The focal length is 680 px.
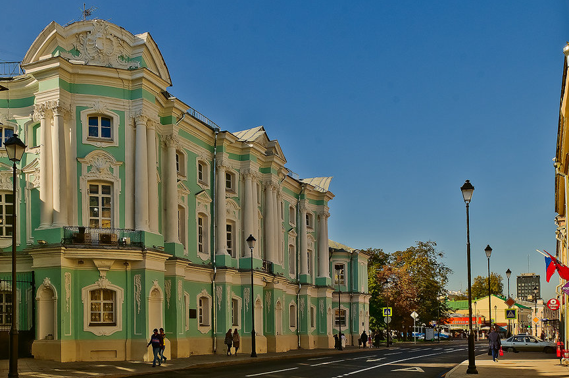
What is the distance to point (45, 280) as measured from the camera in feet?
94.4

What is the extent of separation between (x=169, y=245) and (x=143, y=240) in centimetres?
411

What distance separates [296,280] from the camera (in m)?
52.6

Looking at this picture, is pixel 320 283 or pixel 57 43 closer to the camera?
pixel 57 43

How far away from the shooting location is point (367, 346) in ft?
197

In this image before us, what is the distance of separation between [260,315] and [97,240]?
17158mm

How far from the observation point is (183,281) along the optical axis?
35304 mm

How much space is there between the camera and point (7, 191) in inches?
1233

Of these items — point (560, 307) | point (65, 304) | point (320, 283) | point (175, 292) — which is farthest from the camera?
point (320, 283)

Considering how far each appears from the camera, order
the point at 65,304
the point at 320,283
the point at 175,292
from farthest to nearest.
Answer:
the point at 320,283, the point at 175,292, the point at 65,304

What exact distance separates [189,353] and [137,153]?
36.0 ft

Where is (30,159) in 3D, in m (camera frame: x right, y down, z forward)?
(-11.67, -1.38, 31.07)

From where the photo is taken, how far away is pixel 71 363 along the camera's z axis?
2657cm

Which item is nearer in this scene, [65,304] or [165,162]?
[65,304]

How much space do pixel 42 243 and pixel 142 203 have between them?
4638mm

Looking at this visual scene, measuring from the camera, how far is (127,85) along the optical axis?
3118 centimetres

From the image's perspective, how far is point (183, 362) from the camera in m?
29.7

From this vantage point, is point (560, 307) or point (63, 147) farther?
point (560, 307)

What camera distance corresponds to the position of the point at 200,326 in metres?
37.1

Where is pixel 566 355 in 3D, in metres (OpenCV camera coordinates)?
(11.51, 6.82, 28.27)

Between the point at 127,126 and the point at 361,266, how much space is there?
1654 inches

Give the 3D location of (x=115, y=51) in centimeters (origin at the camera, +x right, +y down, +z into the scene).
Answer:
(-783, -635, 3155)

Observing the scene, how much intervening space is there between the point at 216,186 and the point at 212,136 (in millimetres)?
2911
